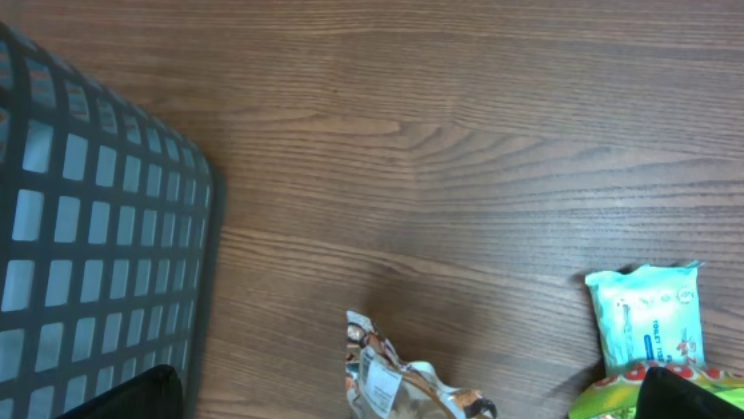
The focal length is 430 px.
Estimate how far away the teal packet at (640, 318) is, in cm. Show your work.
Real size ≈ 7.2 cm
Endpoints: (598, 323), (699, 312)
Apparent size = √((699 − 598)² + (323 − 312)²) = 102 px
Distance = focal length × real size / apparent size = 430 × 7.2 / 102 = 30.4 cm
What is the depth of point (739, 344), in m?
0.343
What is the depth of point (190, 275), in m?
0.366
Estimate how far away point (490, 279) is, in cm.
38.0
